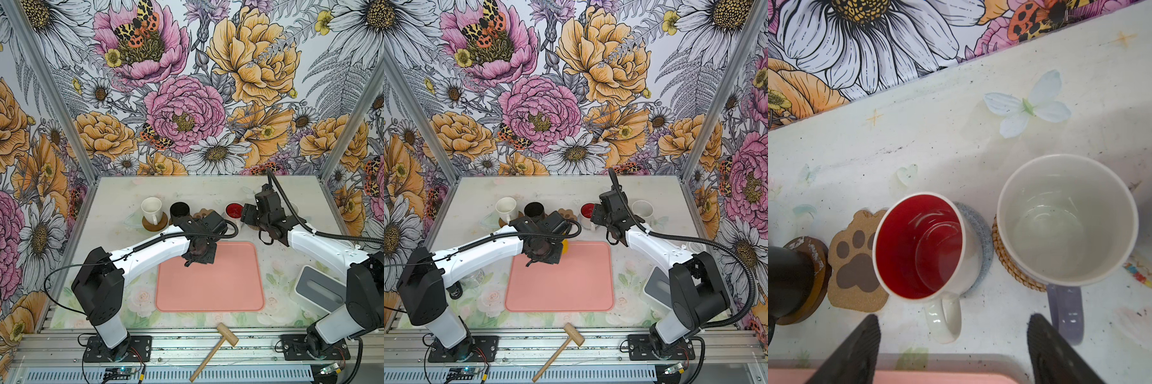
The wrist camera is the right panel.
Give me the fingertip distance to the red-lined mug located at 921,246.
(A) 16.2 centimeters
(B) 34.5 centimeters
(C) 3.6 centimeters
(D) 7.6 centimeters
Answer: A
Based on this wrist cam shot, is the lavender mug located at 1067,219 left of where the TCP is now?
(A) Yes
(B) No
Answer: B
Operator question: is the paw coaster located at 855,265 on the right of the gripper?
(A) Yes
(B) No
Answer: B
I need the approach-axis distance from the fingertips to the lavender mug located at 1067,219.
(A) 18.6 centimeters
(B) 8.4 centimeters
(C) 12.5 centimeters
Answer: C
